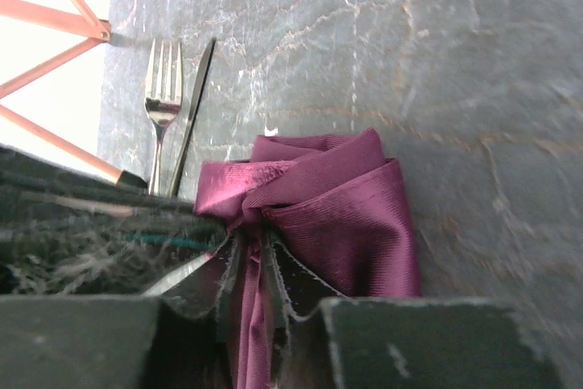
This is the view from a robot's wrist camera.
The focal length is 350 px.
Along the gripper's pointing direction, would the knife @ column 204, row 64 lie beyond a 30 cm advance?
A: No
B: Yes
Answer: A
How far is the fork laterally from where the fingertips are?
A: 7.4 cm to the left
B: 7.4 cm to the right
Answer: A
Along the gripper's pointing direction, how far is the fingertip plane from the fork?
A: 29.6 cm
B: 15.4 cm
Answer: B
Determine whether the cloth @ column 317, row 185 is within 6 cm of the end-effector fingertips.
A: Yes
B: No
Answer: A
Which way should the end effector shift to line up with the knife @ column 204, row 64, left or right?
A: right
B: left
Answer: B
